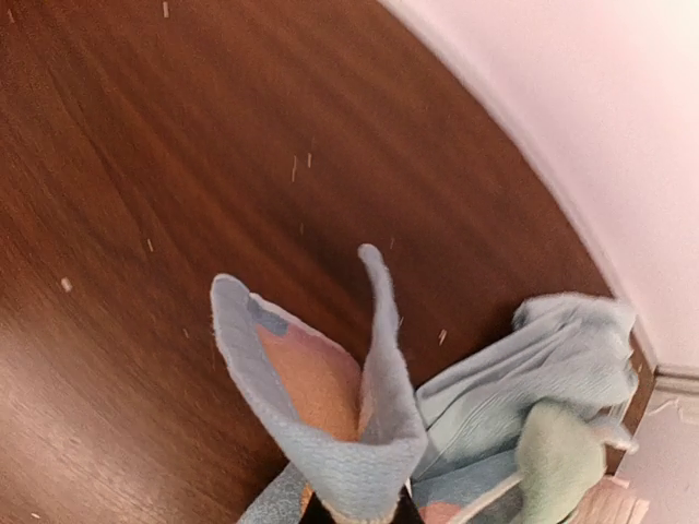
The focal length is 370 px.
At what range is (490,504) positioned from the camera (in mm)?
159

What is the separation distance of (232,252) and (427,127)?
0.505ft

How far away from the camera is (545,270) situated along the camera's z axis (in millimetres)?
273

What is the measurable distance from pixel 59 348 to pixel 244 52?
0.666ft

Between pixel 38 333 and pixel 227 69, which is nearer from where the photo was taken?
pixel 38 333

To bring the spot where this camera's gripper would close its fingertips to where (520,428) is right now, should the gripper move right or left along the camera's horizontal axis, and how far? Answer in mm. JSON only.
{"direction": "right", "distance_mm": 97}

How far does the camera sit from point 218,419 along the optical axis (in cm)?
17.9

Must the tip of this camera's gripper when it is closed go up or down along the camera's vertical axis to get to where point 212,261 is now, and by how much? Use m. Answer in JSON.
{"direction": "up", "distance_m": 0.054}

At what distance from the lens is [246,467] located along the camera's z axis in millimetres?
181

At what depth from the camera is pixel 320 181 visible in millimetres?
211

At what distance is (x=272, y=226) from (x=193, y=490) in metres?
0.159

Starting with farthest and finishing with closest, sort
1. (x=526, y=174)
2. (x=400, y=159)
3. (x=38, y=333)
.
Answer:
(x=526, y=174) > (x=400, y=159) > (x=38, y=333)

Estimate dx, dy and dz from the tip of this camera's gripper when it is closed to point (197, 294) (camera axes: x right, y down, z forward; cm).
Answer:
(-8.4, -3.6, 8.9)

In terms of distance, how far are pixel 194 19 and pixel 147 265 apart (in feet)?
0.520

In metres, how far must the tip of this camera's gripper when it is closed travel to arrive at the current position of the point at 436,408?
0.134

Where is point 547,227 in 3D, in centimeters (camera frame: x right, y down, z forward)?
(16.0, -2.7, 27.9)

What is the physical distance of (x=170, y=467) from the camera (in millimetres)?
166

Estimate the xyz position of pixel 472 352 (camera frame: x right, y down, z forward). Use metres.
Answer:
(0.081, 0.063, 0.240)

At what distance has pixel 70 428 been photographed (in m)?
0.147

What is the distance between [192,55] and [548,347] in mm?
298

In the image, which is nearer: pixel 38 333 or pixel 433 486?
pixel 38 333

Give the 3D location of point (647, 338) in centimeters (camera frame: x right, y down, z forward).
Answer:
(36.2, 9.8, 35.2)

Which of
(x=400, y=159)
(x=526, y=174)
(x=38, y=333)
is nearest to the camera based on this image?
(x=38, y=333)

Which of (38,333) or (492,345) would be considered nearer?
(38,333)

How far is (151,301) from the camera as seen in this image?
0.565ft

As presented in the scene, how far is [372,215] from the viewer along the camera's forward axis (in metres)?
0.221
